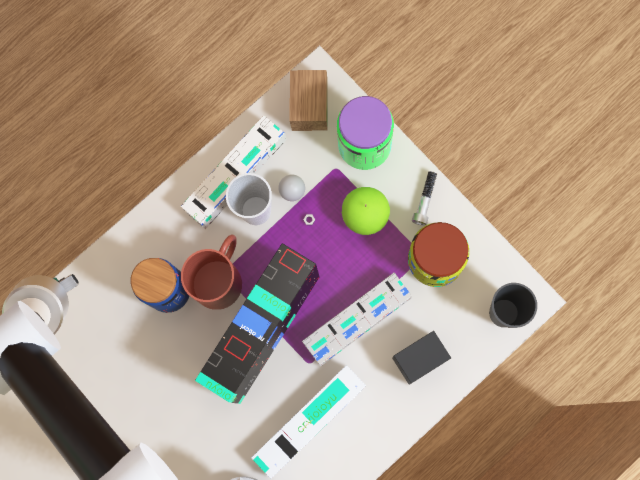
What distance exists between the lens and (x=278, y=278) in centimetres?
148.2

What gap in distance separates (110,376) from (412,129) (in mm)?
1234

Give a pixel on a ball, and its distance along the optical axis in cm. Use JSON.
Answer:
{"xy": [291, 187], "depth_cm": 160.8}

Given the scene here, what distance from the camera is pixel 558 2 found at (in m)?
2.64

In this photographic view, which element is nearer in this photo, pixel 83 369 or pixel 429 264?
pixel 429 264

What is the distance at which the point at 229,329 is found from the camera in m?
1.47

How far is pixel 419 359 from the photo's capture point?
1528 mm

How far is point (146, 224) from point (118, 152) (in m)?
1.01

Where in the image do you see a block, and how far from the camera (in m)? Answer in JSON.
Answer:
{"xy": [308, 100], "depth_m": 1.618}

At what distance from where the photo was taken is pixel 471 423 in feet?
8.08

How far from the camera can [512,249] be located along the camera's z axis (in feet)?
5.32

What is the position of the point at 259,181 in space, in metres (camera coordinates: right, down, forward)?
(-0.092, -0.089, 1.561)

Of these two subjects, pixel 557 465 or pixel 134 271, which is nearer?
pixel 134 271

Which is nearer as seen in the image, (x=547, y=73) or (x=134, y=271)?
(x=134, y=271)

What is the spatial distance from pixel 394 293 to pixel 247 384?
0.864 feet

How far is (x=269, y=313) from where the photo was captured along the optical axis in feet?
4.83

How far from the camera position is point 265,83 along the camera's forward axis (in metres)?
2.63

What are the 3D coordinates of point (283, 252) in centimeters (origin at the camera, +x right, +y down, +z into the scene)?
(-5.3, 1.8, 148.8)

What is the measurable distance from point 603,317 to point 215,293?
48.18 inches
